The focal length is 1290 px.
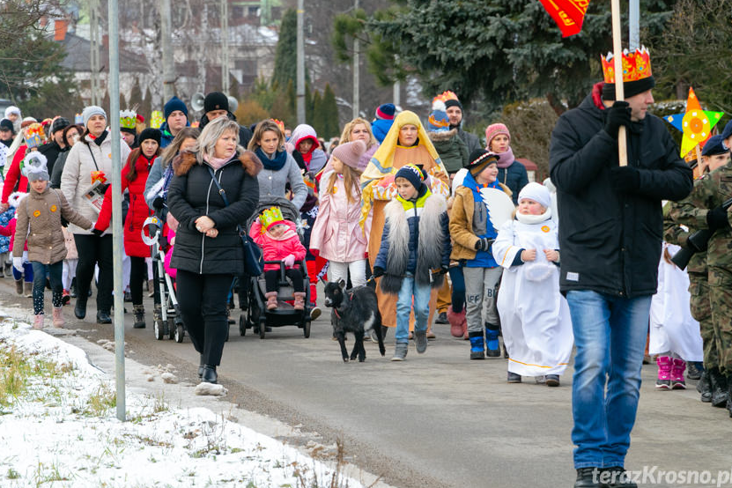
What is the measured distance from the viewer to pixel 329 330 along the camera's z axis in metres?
14.4

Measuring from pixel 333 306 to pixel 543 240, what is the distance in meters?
2.10

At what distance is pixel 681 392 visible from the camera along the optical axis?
10.1m

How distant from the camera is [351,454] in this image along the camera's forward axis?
295 inches

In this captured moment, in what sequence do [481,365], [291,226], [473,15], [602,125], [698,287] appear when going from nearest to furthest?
[602,125] < [698,287] < [481,365] < [291,226] < [473,15]

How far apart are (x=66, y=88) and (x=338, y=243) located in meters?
41.1

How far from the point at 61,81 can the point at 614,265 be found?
158ft

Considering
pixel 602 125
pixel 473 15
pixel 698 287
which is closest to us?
pixel 602 125

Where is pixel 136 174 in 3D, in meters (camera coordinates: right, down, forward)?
(-2.48, -0.74, 13.91)

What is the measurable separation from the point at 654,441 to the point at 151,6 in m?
59.6

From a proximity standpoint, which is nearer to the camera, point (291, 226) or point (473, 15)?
point (291, 226)

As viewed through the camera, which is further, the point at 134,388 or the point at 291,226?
the point at 291,226

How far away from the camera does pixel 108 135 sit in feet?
47.8

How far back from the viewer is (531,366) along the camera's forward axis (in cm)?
1030

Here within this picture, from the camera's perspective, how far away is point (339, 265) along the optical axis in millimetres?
13734

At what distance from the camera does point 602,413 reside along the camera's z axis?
21.9 ft

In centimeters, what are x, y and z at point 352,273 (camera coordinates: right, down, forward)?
(-14, 31, 1370)

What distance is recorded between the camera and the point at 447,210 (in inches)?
521

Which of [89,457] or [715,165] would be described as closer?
[89,457]

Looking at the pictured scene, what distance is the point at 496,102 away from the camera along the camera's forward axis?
26300 millimetres

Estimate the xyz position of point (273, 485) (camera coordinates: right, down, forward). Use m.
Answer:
(-0.46, 1.19, 6.36)

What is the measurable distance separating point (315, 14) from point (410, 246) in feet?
216

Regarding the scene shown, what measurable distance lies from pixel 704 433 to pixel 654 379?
265 cm
